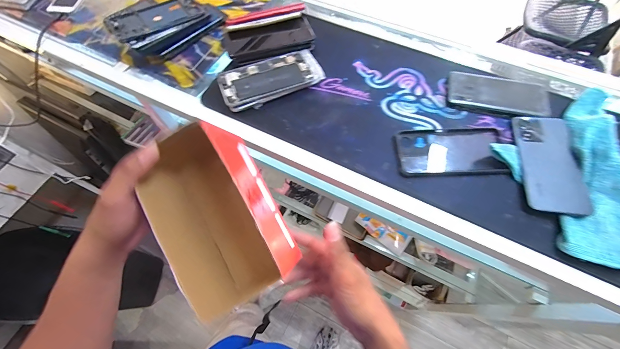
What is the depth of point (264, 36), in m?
0.506
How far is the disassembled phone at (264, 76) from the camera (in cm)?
47.1
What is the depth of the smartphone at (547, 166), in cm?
39.8
